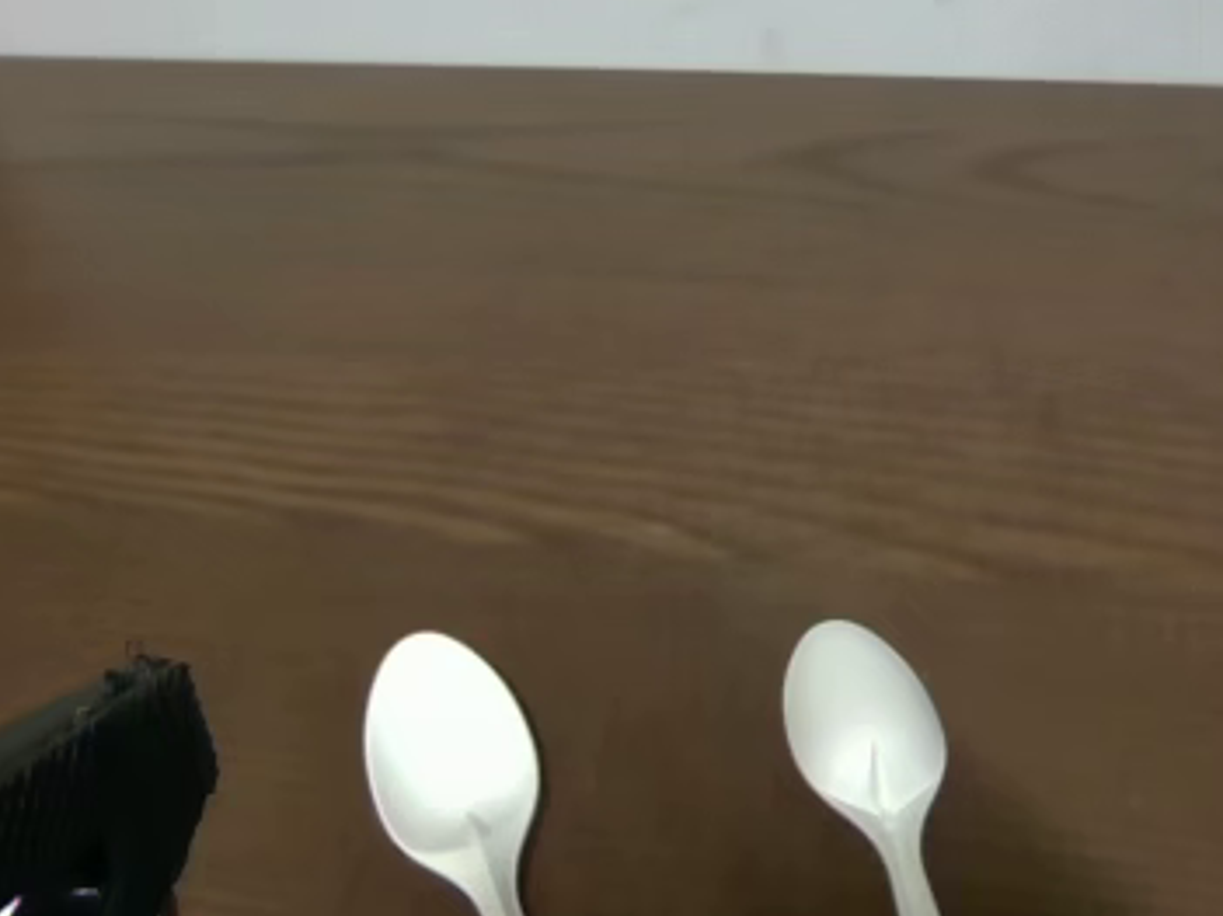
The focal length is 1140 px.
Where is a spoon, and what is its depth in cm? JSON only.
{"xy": [451, 757], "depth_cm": 26.6}
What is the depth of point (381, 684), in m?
0.28
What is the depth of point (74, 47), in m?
0.65
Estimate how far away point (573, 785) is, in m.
0.27
